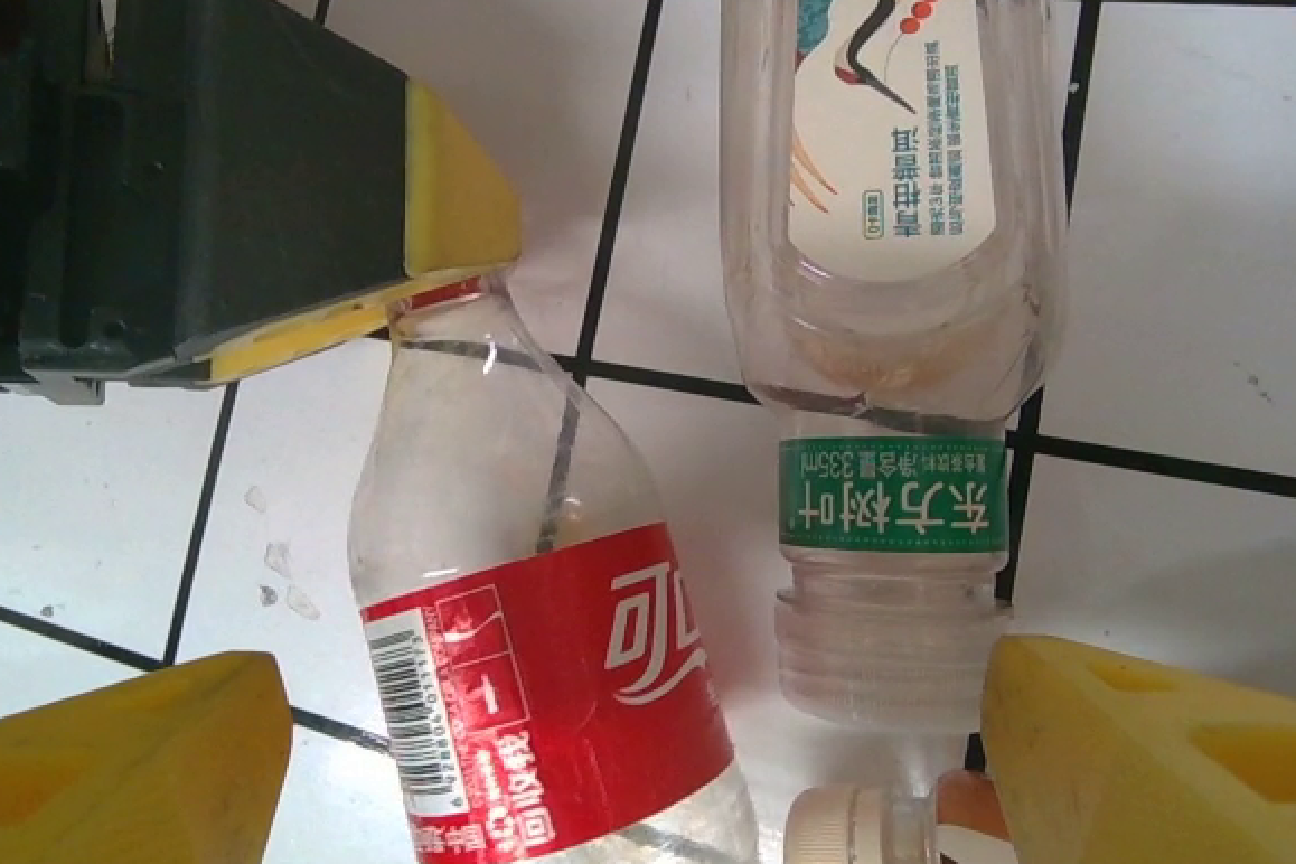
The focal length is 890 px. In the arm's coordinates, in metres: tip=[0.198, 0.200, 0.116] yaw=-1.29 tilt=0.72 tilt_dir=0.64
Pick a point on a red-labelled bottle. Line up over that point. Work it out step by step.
Red-labelled bottle: pixel (545, 670)
Where the gripper would land: (772, 613)
Gap right in the picture ≈ -0.029 m
Gap up in the picture ≈ -0.005 m
Picture right, in the arm's axes = (cos(yaw), sin(yaw)) = (cos(-1.29), sin(-1.29)) = (0.277, -0.961)
Picture up, in the arm's axes = (-sin(yaw), cos(yaw)) = (0.961, 0.277)
Move = gap right × picture right + gap up × picture up = -0.029 × (0.277, -0.961) + (-0.005) × (0.961, 0.277) = (-0.013, 0.026) m
New position = tip + move = (0.198, 0.200) + (-0.013, 0.026) = (0.185, 0.226) m
Distance to move = √((-0.013)² + 0.026²) = 0.029 m
Lined up before the move (within 0.02 m)? 0.029 ≥ 0.02, so no
